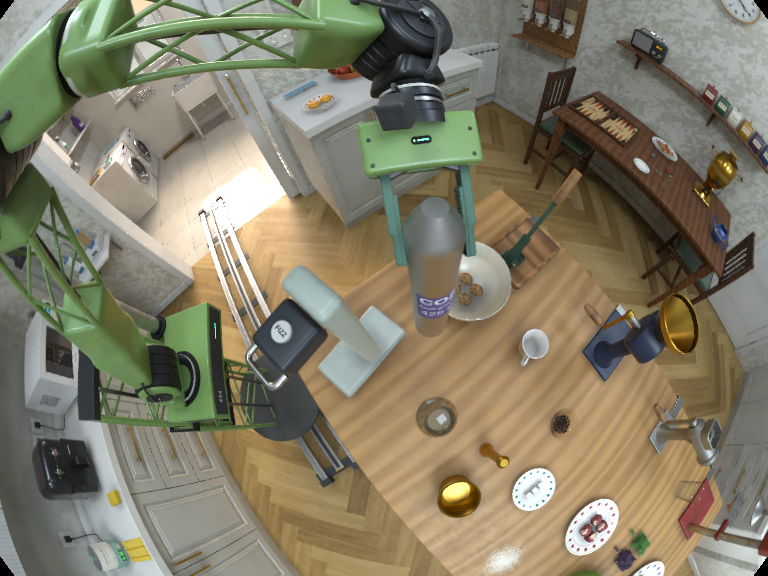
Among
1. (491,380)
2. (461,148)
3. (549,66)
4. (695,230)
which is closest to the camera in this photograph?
(461,148)

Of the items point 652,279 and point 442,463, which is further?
point 652,279

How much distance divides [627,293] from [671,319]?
1.640 m

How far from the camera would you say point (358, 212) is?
1.879 meters

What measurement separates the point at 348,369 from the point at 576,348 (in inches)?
24.53

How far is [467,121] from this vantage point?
0.220 meters

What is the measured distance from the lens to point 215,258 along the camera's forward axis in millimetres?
2048

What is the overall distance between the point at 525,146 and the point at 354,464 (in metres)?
2.827

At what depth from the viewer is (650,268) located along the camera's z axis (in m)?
1.553

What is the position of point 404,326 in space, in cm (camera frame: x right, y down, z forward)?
(5.4, 10.1, 73.5)

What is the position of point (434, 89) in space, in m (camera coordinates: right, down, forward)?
(0.046, -0.182, 0.212)

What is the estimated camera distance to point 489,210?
841 millimetres

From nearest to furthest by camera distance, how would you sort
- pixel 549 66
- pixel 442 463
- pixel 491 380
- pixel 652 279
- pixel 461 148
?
pixel 461 148
pixel 442 463
pixel 491 380
pixel 652 279
pixel 549 66

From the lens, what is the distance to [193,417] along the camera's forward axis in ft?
2.022

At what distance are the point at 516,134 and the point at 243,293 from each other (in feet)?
9.094

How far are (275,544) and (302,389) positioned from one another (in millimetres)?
1183

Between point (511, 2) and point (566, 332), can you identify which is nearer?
point (566, 332)

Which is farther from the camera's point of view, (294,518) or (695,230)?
(294,518)

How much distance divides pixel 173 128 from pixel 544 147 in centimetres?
486.2

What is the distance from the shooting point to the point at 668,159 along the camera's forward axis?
1.063 m

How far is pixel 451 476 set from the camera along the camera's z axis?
564 mm

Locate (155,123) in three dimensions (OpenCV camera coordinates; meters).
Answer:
(-3.338, -2.403, 2.658)

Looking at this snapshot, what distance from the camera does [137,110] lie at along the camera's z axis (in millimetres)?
2303
